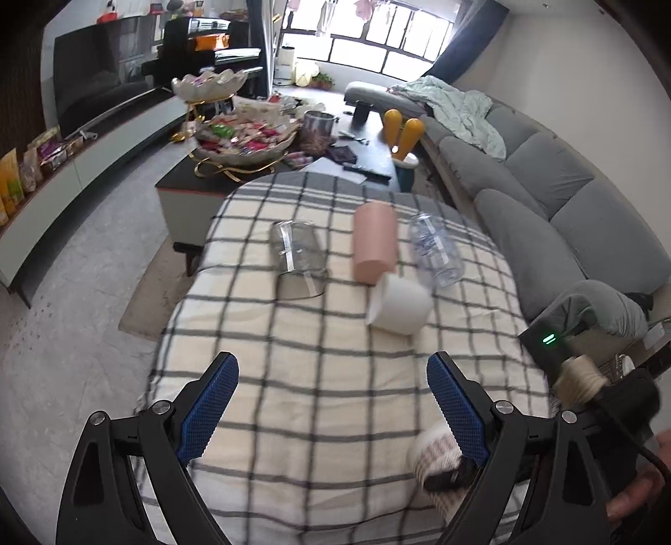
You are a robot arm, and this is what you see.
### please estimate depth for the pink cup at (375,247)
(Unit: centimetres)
33.4 cm.

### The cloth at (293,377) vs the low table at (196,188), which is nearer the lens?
The cloth.

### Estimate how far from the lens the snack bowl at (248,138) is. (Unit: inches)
22.8 in.

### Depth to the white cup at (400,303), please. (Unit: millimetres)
284 mm.

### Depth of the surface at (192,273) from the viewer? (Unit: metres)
0.844 m.

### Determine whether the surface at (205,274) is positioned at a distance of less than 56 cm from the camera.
Yes.

